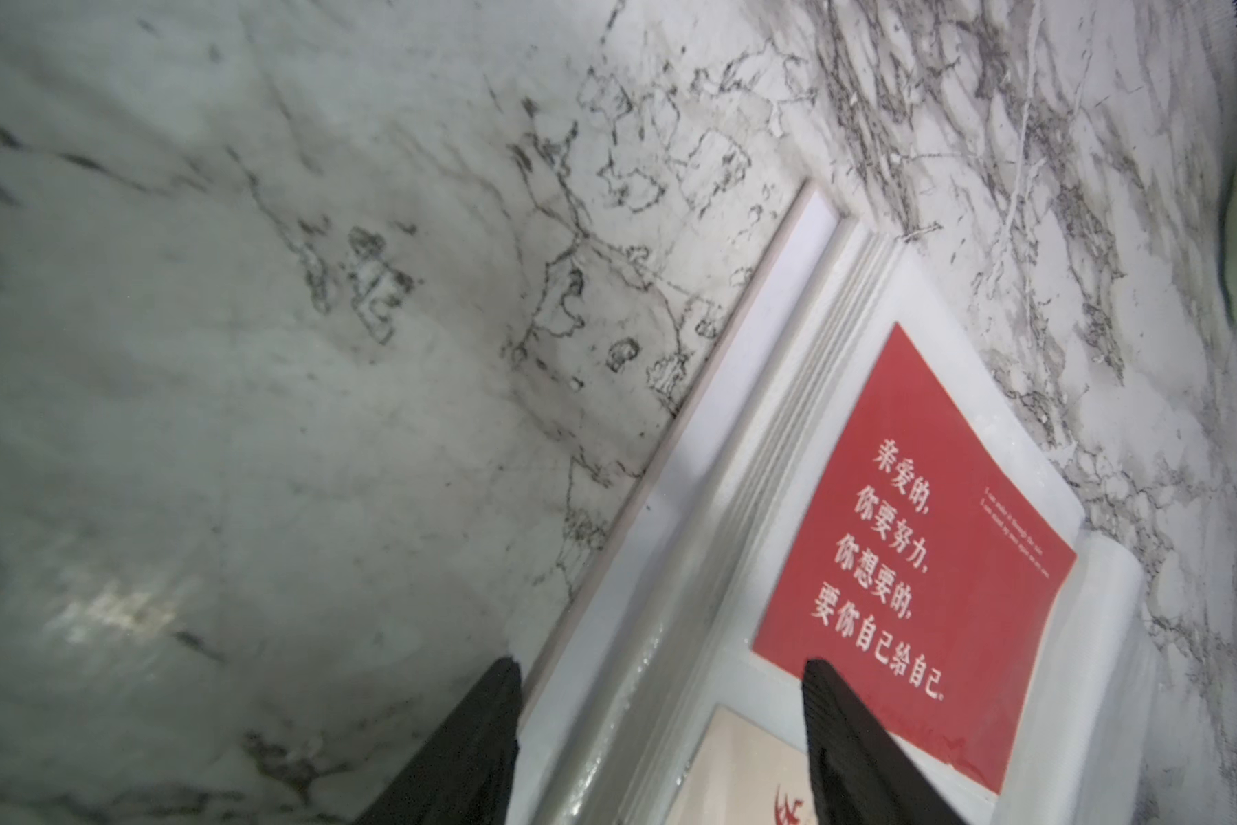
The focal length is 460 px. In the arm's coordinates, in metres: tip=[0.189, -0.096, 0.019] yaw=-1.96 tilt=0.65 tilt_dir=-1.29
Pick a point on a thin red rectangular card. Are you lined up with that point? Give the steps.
Thin red rectangular card: pixel (928, 565)
Going straight down, the gripper lands at: (627, 653)
Offset right in the picture: about 0.105 m
Offset up in the picture: about 0.001 m
Picture right, in the arm's axes = (cos(yaw), sin(yaw)) = (cos(-1.96), sin(-1.96)) = (-0.379, -0.925)
Picture up, in the arm's axes = (-sin(yaw), cos(yaw)) = (0.925, -0.379)
Move = offset right * picture right + offset up * picture up = 0.105 * (-0.379, -0.925) + 0.001 * (0.925, -0.379) = (-0.039, -0.098) m
Target = tip + move = (0.189, -0.096) + (-0.039, -0.098) = (0.150, -0.194) m
Distance to move = sqrt((-0.039)^2 + (-0.098)^2) = 0.105 m
Lined up (within 0.02 m)? 0.105 >= 0.02, so no
